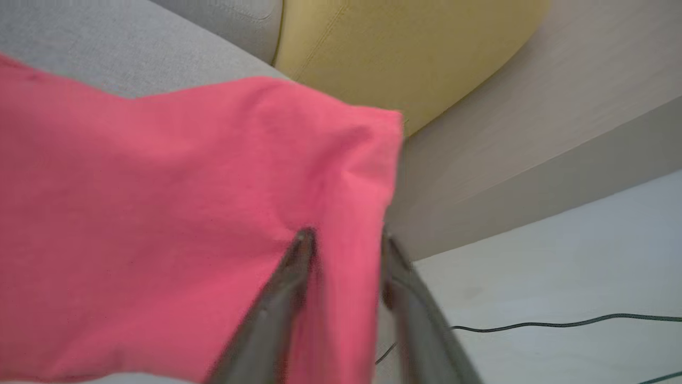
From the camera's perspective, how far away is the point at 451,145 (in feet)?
1.791

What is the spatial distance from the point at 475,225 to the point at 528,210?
0.104 meters

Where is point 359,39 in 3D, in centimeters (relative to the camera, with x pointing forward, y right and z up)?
(40.3, 2.8, 22.3)

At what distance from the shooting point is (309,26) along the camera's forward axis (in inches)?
16.34

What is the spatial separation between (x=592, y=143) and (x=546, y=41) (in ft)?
0.656

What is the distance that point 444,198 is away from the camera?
1.765ft

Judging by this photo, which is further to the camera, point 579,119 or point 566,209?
point 566,209

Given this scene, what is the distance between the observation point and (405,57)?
0.427 m

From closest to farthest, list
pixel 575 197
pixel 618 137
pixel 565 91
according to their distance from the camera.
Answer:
pixel 618 137
pixel 565 91
pixel 575 197

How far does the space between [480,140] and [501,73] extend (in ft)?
0.430

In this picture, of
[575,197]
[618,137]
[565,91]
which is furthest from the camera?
[575,197]

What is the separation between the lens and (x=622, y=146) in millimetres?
379

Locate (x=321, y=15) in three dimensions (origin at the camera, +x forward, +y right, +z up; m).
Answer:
(0.397, -0.028, 0.255)

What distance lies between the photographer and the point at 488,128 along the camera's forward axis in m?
0.491

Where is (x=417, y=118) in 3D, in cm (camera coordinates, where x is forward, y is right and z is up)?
(53.8, 15.3, 14.6)

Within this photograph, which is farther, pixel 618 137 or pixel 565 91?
pixel 565 91

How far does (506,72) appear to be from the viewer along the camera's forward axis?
1.623 ft

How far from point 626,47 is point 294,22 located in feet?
1.629

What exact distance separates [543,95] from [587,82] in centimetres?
5.8

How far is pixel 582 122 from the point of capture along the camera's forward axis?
390 mm

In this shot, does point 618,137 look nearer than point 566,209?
Yes

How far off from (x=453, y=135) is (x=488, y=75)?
11.9cm

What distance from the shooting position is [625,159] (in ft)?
1.296
